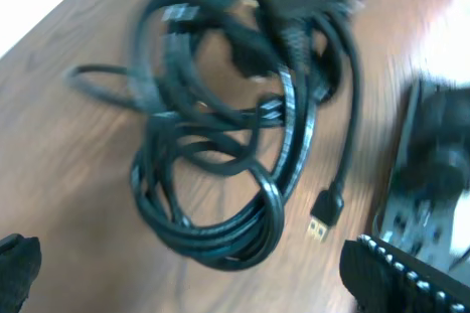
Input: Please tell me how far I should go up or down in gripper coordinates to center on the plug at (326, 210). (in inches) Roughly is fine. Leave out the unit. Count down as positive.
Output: 2
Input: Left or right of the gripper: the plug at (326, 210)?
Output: right
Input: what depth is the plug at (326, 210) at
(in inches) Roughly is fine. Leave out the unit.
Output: 8
